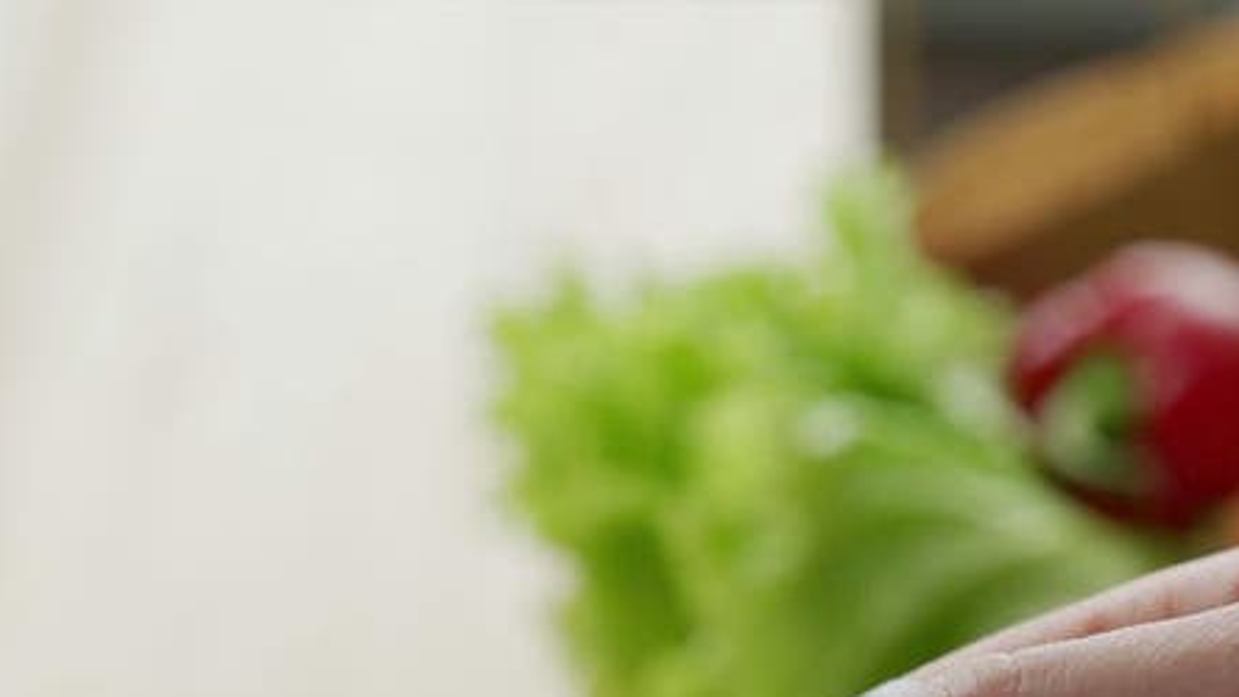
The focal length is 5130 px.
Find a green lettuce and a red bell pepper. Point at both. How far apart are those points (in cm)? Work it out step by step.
Green lettuce: pixel (782, 480), depth ≈ 106.4 cm
Red bell pepper: pixel (1176, 386), depth ≈ 116.0 cm
Gap across the image ≈ 8.9 cm
Depth gap = 116.0 - 106.4 = 9.6 cm
Total distance = √(gap across the image² + depth gap²) = √(8.9² + 9.6²) = 13.1 cm
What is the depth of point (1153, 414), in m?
1.166
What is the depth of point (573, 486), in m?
1.077
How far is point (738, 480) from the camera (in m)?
1.067
